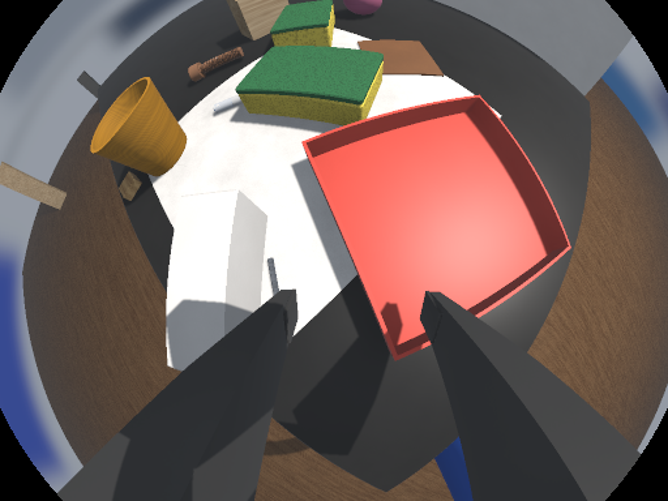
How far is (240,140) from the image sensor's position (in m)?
0.17

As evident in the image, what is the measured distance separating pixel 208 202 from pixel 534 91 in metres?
0.37

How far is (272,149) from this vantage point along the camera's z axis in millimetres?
167

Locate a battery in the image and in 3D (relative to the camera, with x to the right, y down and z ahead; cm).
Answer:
(227, 103), at (-10.3, -14.3, 17.5)

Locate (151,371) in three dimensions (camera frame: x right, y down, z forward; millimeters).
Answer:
(-905, 600, 775)

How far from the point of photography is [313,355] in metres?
0.14

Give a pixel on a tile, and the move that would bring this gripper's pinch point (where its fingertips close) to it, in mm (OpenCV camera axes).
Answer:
(403, 58), offset (61, -231, 66)

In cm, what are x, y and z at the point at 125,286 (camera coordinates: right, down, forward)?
(-113.1, 19.5, 87.5)

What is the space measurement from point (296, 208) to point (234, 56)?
23.6cm

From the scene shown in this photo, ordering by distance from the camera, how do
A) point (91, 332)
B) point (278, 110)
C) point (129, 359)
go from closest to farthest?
1. point (278, 110)
2. point (129, 359)
3. point (91, 332)

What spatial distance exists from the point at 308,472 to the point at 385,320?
1027 millimetres

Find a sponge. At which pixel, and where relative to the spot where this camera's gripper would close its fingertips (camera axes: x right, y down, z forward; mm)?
(313, 84), offset (-28, -148, 27)

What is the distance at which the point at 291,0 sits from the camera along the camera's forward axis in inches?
9.74

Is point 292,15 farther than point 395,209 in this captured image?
Yes

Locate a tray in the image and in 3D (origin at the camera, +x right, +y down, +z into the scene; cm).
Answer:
(436, 210), at (6.8, -2.7, 14.1)

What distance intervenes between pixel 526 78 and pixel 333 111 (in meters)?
0.29

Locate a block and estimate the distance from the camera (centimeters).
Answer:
(212, 272), 10.2 centimeters

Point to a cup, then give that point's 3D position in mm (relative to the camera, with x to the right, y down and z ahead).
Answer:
(141, 132), at (-153, -94, 120)

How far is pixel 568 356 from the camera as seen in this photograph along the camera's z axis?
591 mm

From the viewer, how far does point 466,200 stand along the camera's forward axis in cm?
14.1

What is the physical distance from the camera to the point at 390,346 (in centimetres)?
11.1

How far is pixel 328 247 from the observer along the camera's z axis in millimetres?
147

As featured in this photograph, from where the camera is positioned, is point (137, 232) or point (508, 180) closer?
point (508, 180)
